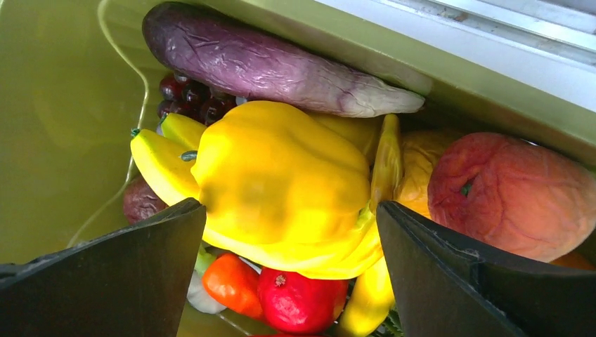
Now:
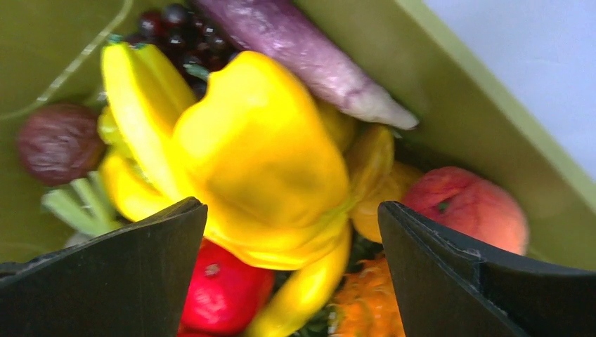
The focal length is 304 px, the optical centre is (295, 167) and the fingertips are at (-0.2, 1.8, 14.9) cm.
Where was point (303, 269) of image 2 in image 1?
[365, 273]
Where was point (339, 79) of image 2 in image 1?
[324, 86]
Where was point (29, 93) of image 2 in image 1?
[117, 179]
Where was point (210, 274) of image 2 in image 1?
[279, 284]
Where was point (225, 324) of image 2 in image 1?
[303, 325]
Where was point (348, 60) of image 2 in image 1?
[328, 63]
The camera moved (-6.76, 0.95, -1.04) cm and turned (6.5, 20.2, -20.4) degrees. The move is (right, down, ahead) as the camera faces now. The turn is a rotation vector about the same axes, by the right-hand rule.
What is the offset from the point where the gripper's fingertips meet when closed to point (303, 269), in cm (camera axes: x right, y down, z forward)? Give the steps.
In image 1: (365, 273)
Lens distortion: small
Corrected for the turn = (365, 273) rotated by (-6.5, -20.2, 20.4) degrees = (209, 313)
Parallax in x = 209 − 303 = -94 px
Pixels from centre = 209 − 295 = -86 px
Depth = (focal length × move right − pixels from centre × move ahead) ÷ parallax = (304 × (-6.76) − (-86) × (-1.04)) ÷ (-94) = (-2055.04 − 89.44) ÷ (-94) = -2144.48 ÷ (-94) = 22.8 cm
Right of the camera = (x − centre x) × depth ÷ focal length = (303 − 295) × 22.8 ÷ 304 = 0.6 cm
Down from the camera = (y − centre y) × depth ÷ focal length = (269 − 167) × 22.8 ÷ 304 = 7.6 cm
From the fingertips = (right, down, depth) − fingertips = (0.6, 7.6, 22.8) − (-0.2, 1.8, 14.9) = (0.8, 5.8, 7.9) cm
Would the fingertips close on that exact spot? no
